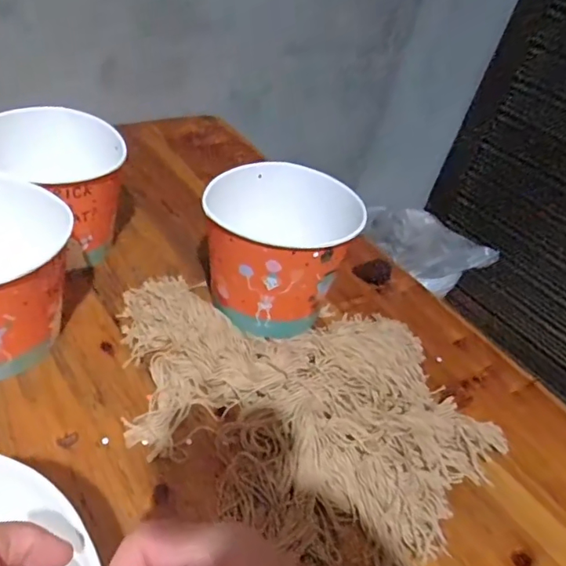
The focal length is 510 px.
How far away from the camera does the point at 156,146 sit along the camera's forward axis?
32.84 inches

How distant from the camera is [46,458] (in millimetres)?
410

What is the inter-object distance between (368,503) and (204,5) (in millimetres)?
816

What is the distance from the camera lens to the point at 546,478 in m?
0.500

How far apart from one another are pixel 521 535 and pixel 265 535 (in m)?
0.220

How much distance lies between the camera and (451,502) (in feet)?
1.484

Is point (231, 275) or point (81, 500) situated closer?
point (81, 500)

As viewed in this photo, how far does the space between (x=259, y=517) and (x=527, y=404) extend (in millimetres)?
325

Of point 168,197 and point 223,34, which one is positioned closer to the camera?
point 168,197

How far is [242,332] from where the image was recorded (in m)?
0.545

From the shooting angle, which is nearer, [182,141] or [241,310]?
[241,310]

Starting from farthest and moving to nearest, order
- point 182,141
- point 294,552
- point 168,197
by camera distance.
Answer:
point 182,141 > point 168,197 > point 294,552

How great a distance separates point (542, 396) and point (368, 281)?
0.229 metres

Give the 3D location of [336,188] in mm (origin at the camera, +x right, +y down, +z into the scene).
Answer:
(56, -102, 553)

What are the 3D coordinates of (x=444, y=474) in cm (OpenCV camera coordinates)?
(14.3, 17.1, 46.8)

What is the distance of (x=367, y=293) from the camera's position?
0.650m

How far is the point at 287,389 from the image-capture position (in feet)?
1.505

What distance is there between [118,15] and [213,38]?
0.230 m

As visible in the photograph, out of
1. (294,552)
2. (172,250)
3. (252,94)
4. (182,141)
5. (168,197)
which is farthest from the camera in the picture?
(252,94)

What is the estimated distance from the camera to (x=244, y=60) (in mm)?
1008

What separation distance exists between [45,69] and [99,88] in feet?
0.272

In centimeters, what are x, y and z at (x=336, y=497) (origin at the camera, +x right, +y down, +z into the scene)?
(4.3, 17.5, 42.1)

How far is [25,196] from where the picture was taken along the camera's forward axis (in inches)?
17.60
